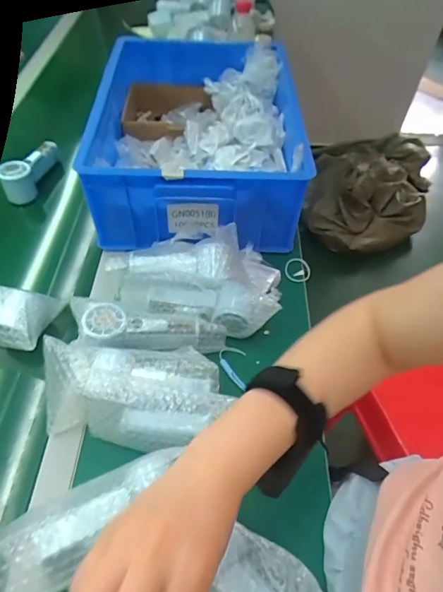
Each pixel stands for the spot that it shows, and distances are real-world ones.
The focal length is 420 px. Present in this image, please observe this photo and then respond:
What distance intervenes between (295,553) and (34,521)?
0.259 m

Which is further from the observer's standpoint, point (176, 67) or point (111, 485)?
point (176, 67)

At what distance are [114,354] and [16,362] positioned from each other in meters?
0.225

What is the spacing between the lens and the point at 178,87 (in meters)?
0.879

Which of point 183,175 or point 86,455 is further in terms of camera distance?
point 183,175

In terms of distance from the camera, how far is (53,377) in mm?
501

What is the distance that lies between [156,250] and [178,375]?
199 millimetres

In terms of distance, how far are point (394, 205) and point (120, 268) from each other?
1.500 metres

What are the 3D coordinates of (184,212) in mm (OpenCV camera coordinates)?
(-58, -129, 648)

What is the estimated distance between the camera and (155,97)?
90.2 cm

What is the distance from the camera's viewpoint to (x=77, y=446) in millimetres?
500

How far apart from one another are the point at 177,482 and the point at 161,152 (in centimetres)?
62.7

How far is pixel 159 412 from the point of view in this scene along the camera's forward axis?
0.457 metres

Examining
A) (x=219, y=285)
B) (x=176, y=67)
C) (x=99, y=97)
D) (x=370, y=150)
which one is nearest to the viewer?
(x=219, y=285)

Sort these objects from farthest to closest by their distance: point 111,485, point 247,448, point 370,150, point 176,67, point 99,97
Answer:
1. point 370,150
2. point 176,67
3. point 99,97
4. point 111,485
5. point 247,448

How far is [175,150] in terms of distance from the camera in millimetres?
779

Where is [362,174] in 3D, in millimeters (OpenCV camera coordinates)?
(605, -520, 1785)

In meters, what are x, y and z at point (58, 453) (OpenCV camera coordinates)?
(-0.195, 0.187, 0.498)

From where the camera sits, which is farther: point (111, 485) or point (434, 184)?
point (434, 184)

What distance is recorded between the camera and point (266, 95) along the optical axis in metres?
0.791

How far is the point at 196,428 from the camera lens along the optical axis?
46.5cm

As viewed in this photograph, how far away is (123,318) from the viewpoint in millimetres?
548

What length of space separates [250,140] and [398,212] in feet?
4.089
